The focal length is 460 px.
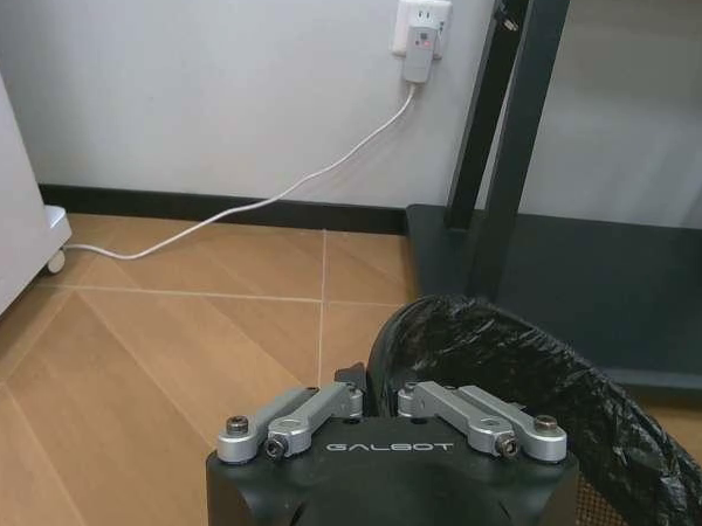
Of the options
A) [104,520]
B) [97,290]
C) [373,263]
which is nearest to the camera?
[104,520]

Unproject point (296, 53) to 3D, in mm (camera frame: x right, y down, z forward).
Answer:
(-91, -352, 778)

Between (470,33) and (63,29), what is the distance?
665mm

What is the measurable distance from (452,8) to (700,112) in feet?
1.677

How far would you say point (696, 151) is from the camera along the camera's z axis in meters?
0.890

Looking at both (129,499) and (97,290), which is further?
(97,290)

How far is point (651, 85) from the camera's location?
820 millimetres

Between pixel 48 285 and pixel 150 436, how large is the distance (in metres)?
0.364

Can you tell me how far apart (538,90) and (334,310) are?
43.3 cm

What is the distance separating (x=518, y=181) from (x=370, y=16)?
0.381 metres

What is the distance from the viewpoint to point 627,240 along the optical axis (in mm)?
871

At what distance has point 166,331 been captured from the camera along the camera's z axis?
68.6cm

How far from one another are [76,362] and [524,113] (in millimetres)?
665

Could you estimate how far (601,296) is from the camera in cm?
71.2

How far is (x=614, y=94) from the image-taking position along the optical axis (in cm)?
82.7

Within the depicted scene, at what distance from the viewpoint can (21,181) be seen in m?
0.630

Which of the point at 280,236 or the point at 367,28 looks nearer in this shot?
the point at 367,28

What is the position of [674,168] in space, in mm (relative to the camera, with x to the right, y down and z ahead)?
(643, -187, 909)

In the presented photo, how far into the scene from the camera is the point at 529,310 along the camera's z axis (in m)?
0.663

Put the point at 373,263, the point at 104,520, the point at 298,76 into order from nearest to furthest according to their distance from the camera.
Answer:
the point at 104,520 → the point at 298,76 → the point at 373,263

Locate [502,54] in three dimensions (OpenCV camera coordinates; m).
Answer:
(0.219, -0.302, 0.668)

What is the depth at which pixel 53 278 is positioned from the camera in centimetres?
75.9

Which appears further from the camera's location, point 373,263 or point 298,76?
point 373,263
